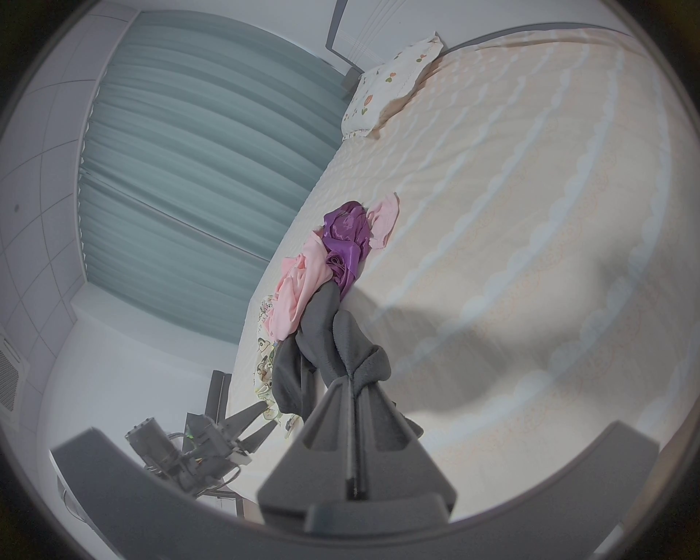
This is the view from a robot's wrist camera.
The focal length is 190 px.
i need the depth for the spot at pixel (488, 356)
[centimeters] 11.8 cm.
Is the spot at pixel (354, 226) less than 43 cm away from where the picture was taken? Yes.
Need depth of the spot at pixel (242, 256) from the camera. [centimeters] 172.4 cm.
Quick sanity check: the spot at pixel (214, 391) more than 110 cm out from the camera? Yes.
Which is nearer in depth, the spot at pixel (384, 182) or the spot at pixel (408, 340)? The spot at pixel (408, 340).
Camera distance of the spot at pixel (268, 364)? [centimeters] 34.2 cm.
I'm wondering how far the spot at pixel (384, 182) is from the spot at pixel (268, 364). [centimeters] 43.7 cm.
